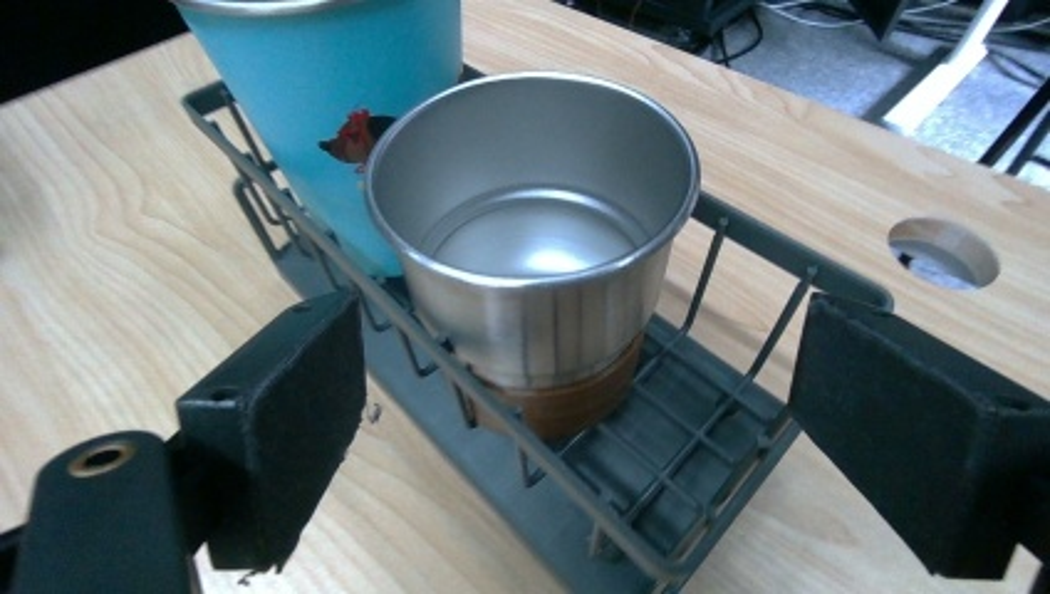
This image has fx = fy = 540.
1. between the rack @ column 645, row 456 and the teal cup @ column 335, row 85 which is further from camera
rack
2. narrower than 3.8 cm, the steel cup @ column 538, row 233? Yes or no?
No
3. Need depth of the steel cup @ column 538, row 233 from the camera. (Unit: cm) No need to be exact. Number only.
16
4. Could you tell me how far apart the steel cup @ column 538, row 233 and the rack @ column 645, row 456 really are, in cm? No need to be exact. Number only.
8
